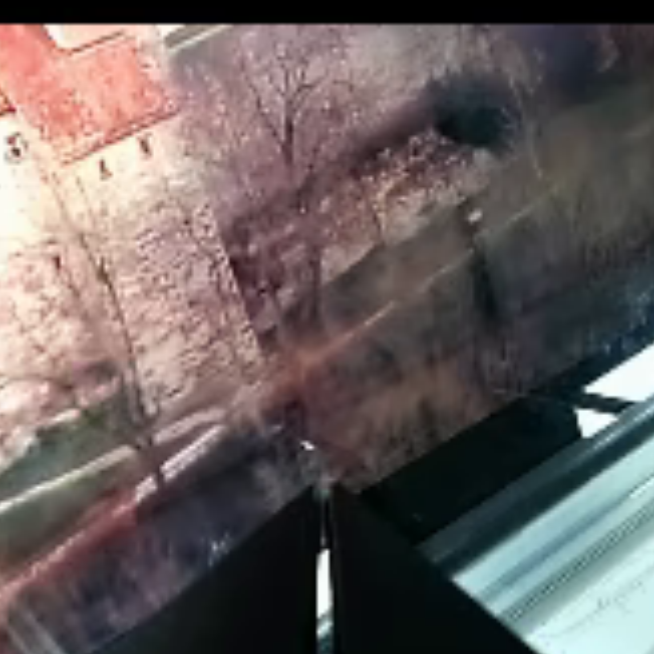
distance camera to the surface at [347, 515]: 0.15 m
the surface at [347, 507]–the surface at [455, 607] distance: 0.04 m
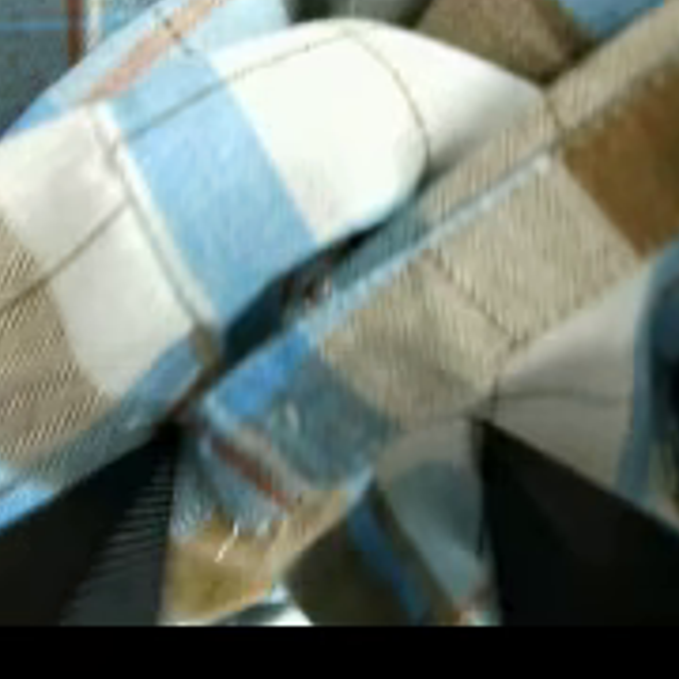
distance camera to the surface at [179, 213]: 0.14 m
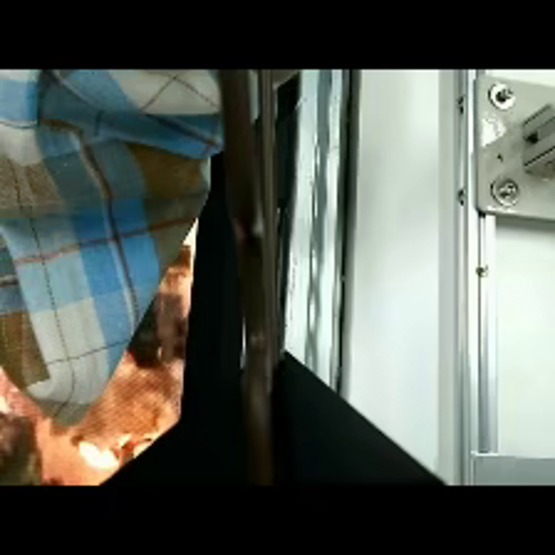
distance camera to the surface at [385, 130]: 0.41 m
